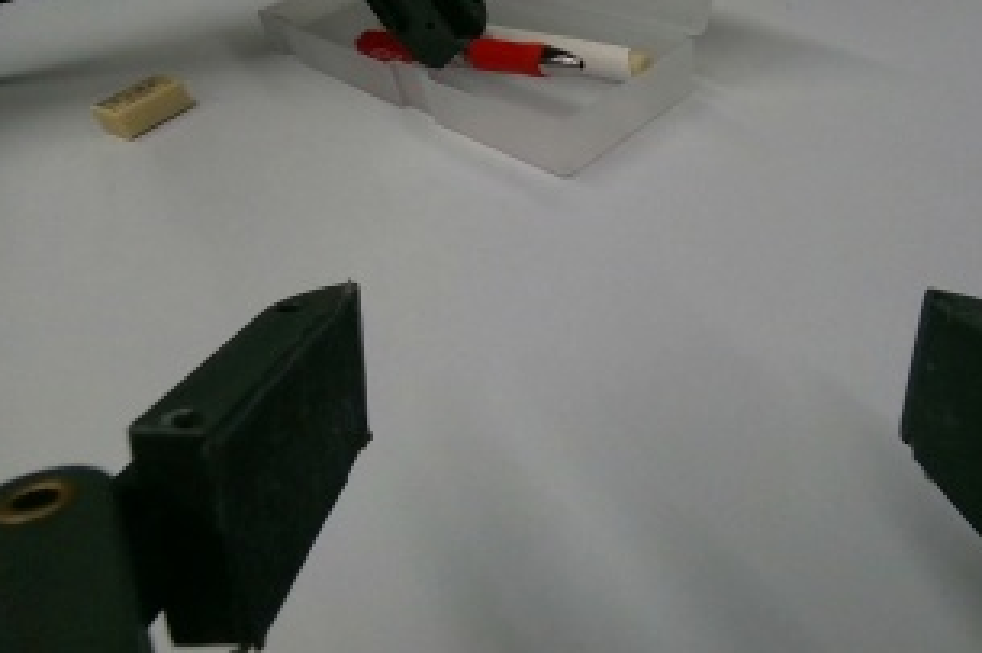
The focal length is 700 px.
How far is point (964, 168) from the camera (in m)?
0.202
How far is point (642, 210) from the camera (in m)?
0.206
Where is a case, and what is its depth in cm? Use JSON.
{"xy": [561, 139], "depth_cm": 21.9}
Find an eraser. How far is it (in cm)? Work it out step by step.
Pixel: (140, 107)
Edge pixels: (104, 126), (182, 87)
Size in pixels = sqrt((182 - 104)^2 + (126 - 87)^2) = 87 px
Real size ≈ 3.5 cm
Depth = focal length * real size / size in pixels = 700 * 3.5 / 87 = 28.2 cm
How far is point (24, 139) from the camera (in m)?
0.308
